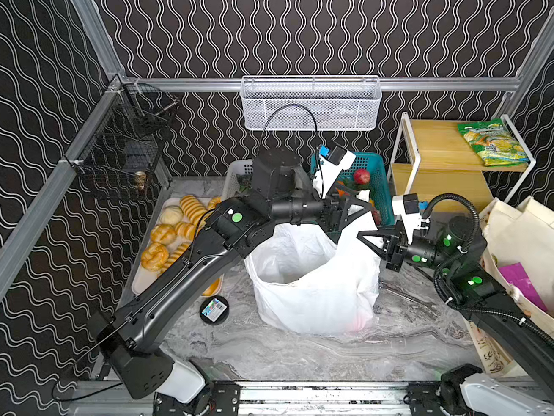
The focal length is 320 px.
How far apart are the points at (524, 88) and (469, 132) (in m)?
0.281
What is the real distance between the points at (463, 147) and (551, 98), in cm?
26.5
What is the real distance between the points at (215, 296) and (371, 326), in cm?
44.9
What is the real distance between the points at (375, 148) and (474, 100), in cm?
34.3
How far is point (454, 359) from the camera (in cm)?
82.6
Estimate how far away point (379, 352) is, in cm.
84.1
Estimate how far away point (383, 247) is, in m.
0.645
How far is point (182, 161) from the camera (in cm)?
121.3
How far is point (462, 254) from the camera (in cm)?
53.2
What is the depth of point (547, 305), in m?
0.783
